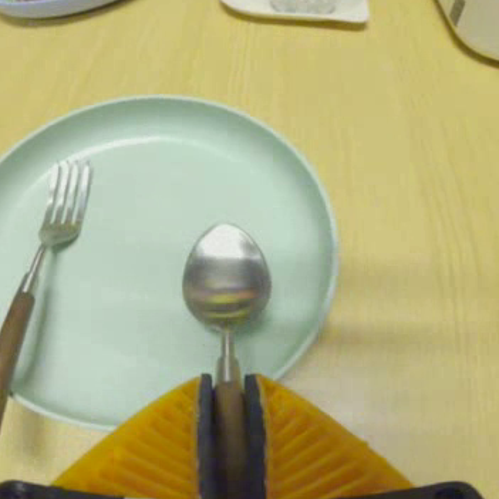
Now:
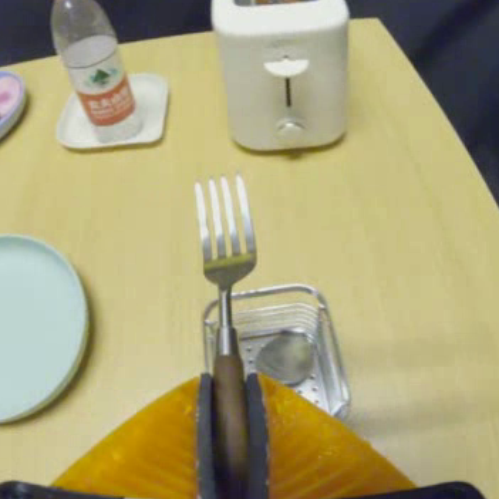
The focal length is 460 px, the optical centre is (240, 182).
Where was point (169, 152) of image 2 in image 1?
[377, 41]
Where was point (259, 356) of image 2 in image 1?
out of view
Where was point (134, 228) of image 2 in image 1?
[354, 118]
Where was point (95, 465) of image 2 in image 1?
on the gripper
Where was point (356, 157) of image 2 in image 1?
out of view
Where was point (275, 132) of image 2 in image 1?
out of view
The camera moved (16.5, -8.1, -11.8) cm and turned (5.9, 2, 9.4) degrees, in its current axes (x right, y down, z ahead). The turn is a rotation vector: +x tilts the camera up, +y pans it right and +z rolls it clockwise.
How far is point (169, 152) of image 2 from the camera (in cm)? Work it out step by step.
In image 1: (377, 41)
Lens distortion: too large to triangulate
Depth by eye ≈ 50.4 cm
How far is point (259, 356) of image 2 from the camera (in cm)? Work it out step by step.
In image 1: out of view, so can't triangulate
Depth by eye ≈ 29.5 cm
